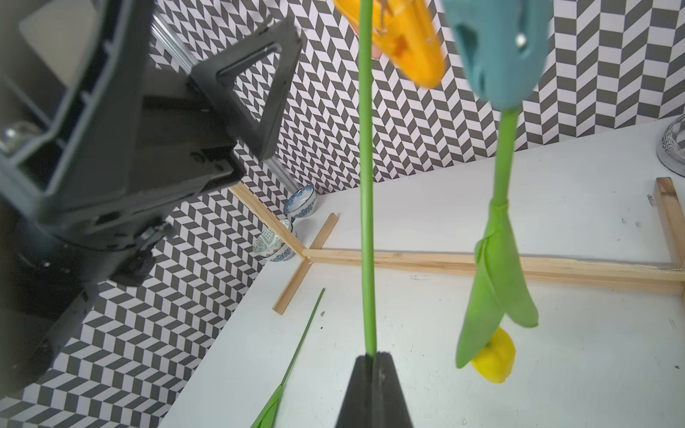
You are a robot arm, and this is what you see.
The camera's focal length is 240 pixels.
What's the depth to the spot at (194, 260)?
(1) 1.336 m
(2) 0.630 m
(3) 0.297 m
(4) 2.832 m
2
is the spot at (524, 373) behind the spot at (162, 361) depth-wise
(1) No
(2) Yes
1
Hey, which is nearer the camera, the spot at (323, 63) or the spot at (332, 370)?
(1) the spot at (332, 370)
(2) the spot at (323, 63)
1
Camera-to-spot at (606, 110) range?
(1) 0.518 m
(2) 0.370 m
2
